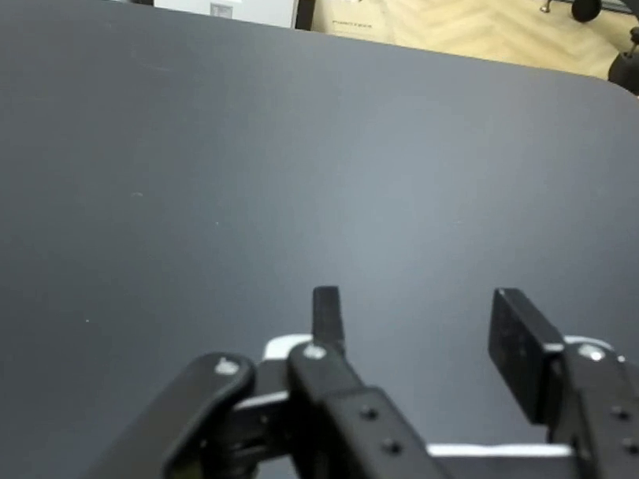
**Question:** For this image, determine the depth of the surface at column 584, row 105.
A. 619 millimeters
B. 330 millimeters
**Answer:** A.

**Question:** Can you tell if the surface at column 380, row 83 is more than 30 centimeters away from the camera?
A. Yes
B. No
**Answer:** A.

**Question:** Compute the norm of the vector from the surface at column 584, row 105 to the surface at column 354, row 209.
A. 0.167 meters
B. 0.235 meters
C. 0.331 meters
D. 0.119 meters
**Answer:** C.

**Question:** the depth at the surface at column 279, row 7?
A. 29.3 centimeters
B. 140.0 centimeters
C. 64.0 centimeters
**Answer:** B.

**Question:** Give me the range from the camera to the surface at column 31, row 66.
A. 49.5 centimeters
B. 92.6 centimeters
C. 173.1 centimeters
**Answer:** A.

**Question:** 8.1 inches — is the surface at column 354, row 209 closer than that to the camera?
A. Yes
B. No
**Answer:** B.

